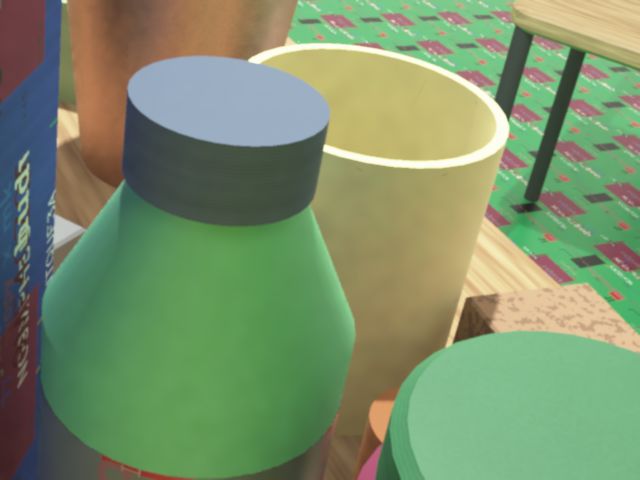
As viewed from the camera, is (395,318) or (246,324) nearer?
(246,324)

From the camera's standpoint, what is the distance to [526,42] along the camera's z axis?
1.390 metres

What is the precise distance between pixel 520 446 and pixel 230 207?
51 millimetres

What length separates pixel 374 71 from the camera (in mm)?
299

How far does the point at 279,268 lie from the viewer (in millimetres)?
153

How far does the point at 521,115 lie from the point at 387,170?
2.059 m

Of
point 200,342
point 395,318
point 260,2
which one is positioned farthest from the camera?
point 260,2

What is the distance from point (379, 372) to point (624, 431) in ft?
0.435

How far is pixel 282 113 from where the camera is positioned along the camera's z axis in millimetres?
150

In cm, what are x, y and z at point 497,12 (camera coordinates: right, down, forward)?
(48.6, -62.3, 281.0)

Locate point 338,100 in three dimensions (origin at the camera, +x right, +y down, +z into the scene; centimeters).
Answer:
(0.5, -4.1, 30.3)

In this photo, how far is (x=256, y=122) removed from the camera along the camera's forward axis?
14.6 centimetres

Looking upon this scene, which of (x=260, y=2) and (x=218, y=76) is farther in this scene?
(x=260, y=2)

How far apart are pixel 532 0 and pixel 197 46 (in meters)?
1.152

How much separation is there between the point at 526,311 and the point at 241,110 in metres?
0.148

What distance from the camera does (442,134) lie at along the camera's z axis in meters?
0.297

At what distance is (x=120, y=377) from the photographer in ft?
0.496

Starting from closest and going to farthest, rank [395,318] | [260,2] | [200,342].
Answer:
1. [200,342]
2. [395,318]
3. [260,2]

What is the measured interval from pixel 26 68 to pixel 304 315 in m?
0.059

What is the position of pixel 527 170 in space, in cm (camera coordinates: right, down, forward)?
(40.7, -13.6, 201.3)

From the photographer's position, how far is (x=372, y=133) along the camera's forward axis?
12.16 inches

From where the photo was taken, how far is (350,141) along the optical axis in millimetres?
311
